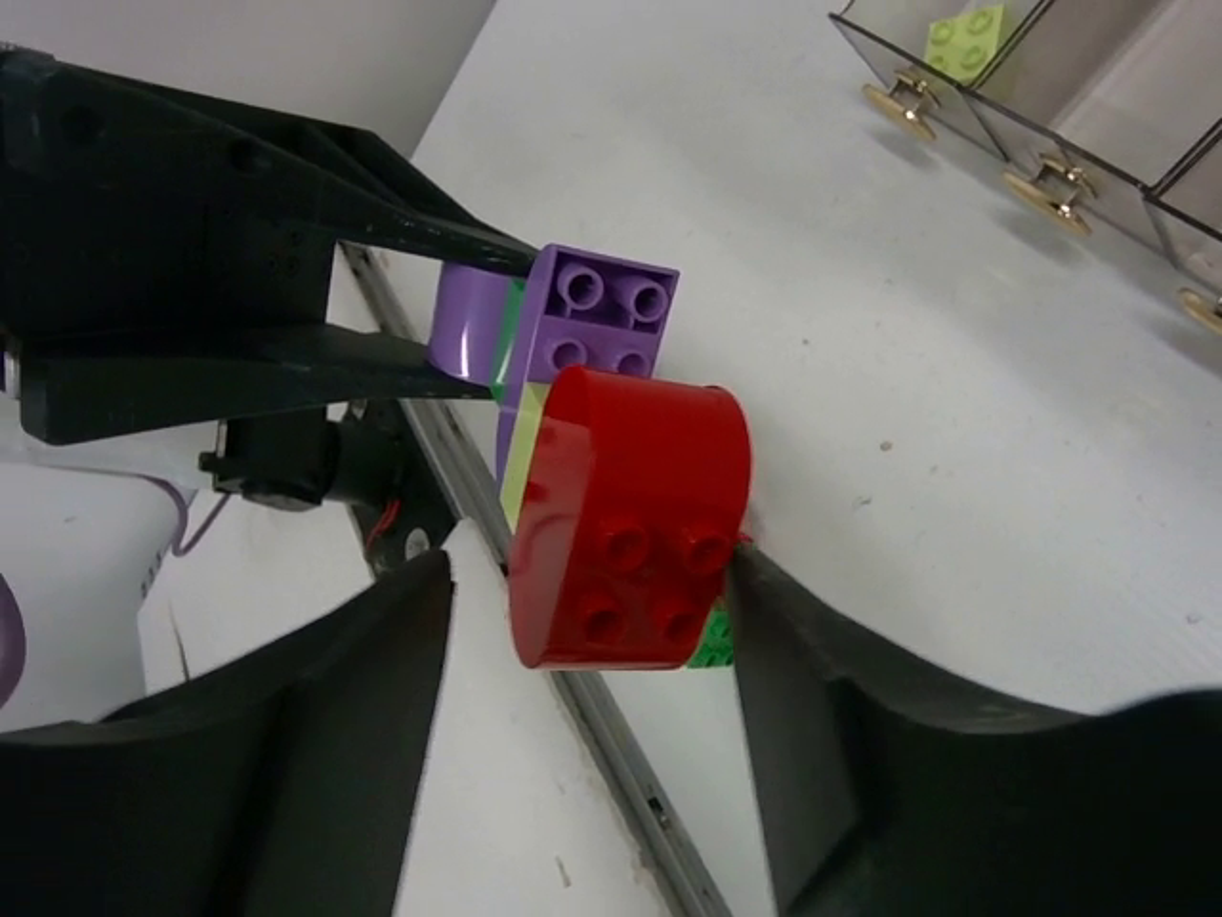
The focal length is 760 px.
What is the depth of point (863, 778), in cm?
6.6
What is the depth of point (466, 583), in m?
0.535
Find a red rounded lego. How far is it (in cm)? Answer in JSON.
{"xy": [638, 478], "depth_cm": 13.4}
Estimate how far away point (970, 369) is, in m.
0.323
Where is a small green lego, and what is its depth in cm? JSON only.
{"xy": [961, 46], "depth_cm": 32.5}
